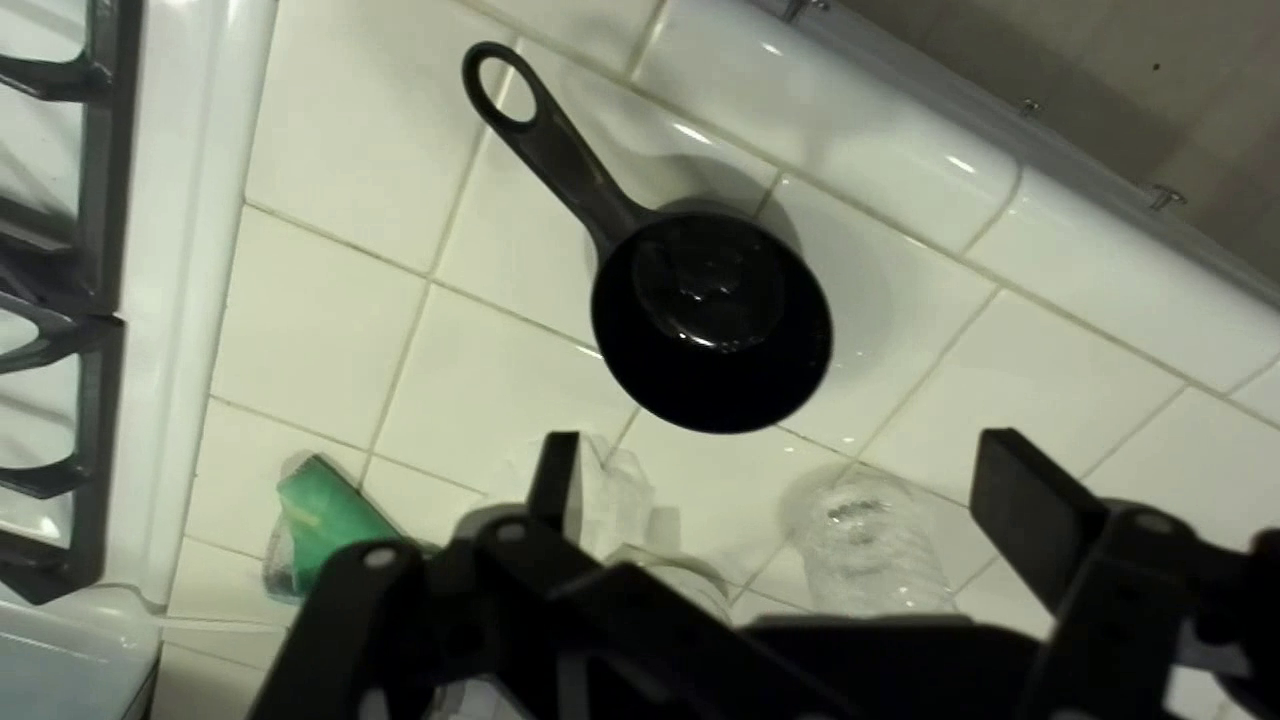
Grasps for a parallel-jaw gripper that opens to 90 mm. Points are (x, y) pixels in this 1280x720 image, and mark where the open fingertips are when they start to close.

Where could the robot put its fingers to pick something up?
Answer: [[590, 348], [686, 179]]

